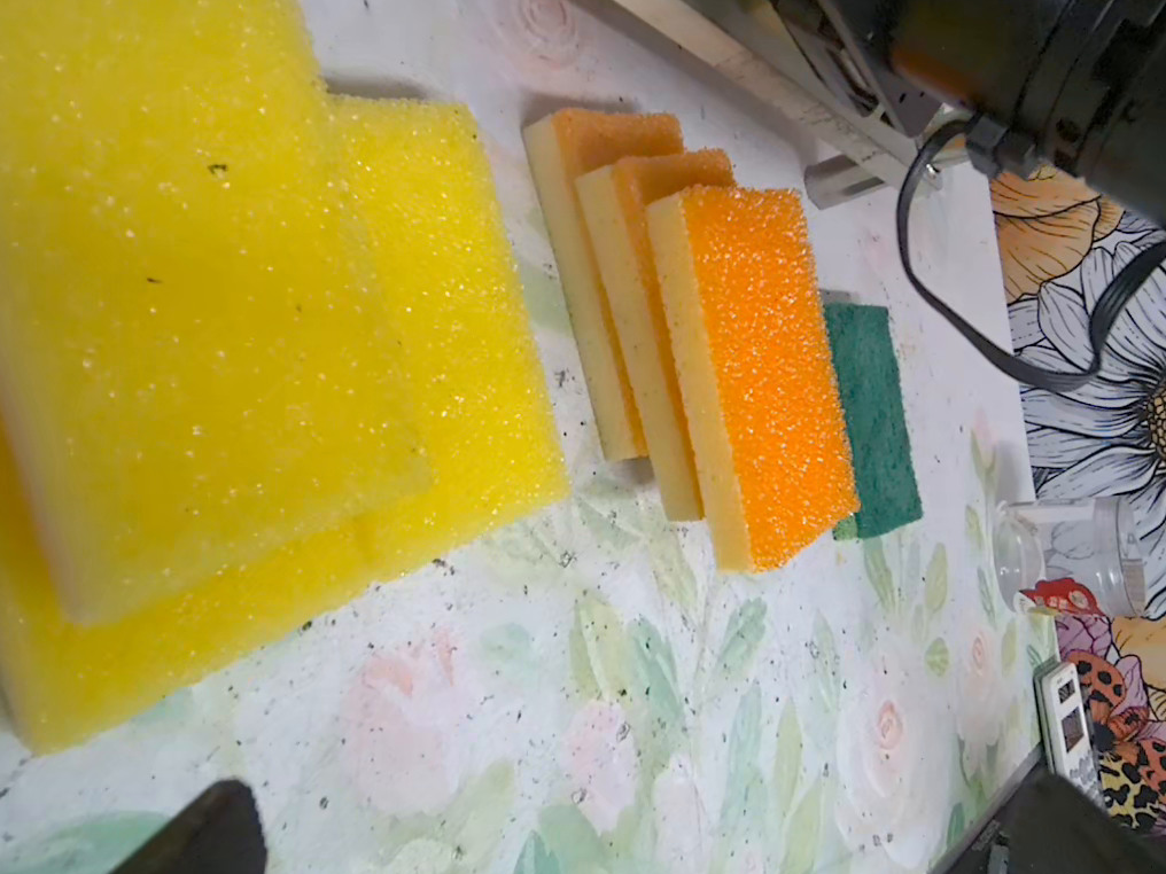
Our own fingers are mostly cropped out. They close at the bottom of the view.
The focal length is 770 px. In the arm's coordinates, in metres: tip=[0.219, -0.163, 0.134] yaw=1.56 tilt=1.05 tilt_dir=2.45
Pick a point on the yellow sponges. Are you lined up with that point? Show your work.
Yellow sponges: at (140, 235)
Spot straight below the gripper: (220, 738)
Gap right in the image ~ -0.043 m
Gap up in the image ~ 0.086 m
Image right, in the arm's axes = (cos(yaw), sin(yaw)) = (cos(1.56), sin(1.56)) = (0.011, 1.000)
Image up, in the arm's axes = (-sin(yaw), cos(yaw)) = (-1.000, 0.011)
Move = gap right * image right + gap up * image up = -0.043 * (0.011, 1.000) + 0.086 * (-1.000, 0.011) = (-0.086, -0.042) m
Goal = tip + move = (0.219, -0.163) + (-0.086, -0.042) = (0.133, -0.205) m
Distance to move = sqrt((-0.086)**2 + (-0.042)**2) = 0.096 m
Lined up (within 0.02 m)? 0.096 >= 0.02, so no
